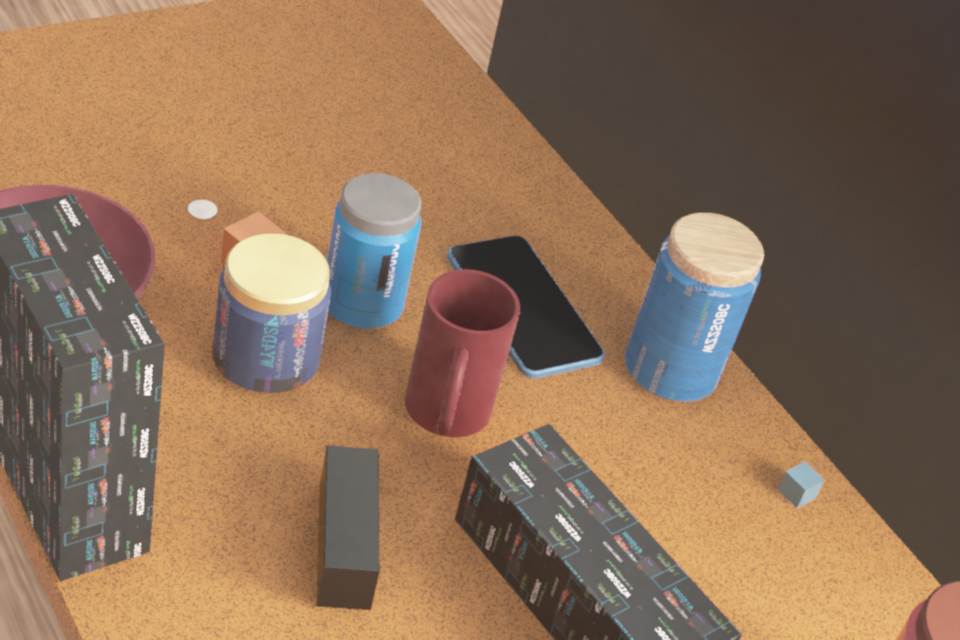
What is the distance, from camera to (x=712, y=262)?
3.895ft

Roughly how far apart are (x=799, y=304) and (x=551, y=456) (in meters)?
0.454

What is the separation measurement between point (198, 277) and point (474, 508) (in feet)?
1.046

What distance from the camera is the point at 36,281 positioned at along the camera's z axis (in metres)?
0.960

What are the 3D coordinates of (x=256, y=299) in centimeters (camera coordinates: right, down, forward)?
(-15.8, -1.4, 113.5)

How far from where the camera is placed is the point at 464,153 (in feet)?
4.796

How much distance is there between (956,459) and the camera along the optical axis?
135.3 cm

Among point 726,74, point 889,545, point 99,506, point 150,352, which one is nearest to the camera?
point 150,352

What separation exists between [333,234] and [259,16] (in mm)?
419

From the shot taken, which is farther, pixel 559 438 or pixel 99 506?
pixel 559 438

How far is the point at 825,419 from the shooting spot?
58.46 inches

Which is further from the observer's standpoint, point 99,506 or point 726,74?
point 726,74

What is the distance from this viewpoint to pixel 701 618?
1.031m

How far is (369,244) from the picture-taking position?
1.204 m

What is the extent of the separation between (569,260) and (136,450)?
0.498 metres

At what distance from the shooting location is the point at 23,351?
0.978 meters

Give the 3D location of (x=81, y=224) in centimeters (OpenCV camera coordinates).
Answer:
(-24.9, -6.0, 100.4)
